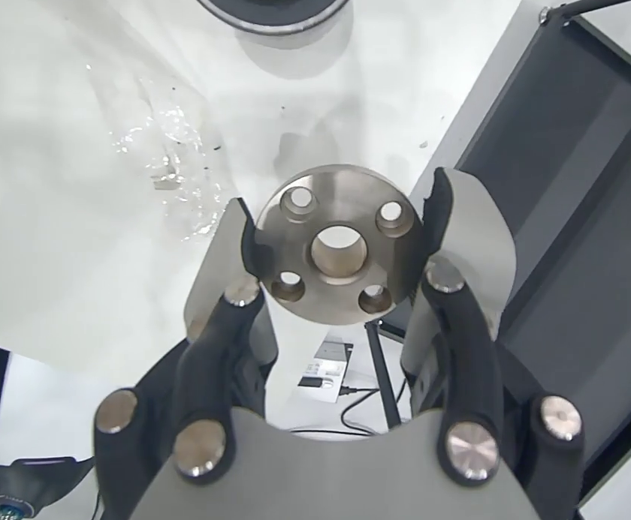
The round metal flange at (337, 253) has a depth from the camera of 5 inches.
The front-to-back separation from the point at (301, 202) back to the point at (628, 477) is 50 inches.
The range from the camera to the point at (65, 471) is 25 inches.
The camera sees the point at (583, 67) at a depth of 25 inches.
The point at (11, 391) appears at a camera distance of 21 inches.
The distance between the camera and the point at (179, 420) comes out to 3 inches.
